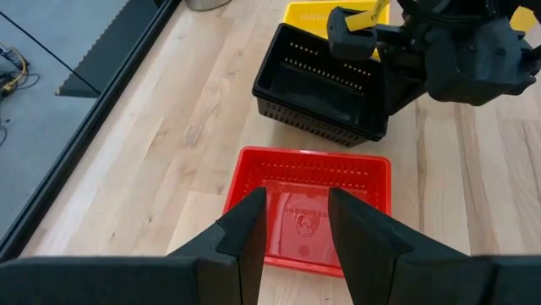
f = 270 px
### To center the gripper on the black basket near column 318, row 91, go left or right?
Right

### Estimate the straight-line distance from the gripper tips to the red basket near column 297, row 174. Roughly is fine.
20 centimeters

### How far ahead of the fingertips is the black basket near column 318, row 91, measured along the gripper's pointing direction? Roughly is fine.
28 centimeters

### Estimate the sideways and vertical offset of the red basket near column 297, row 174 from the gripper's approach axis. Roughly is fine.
Right by 2 centimeters, then down by 7 centimeters

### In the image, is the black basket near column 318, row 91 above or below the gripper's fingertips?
Above

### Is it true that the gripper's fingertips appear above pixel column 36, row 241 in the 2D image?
Yes

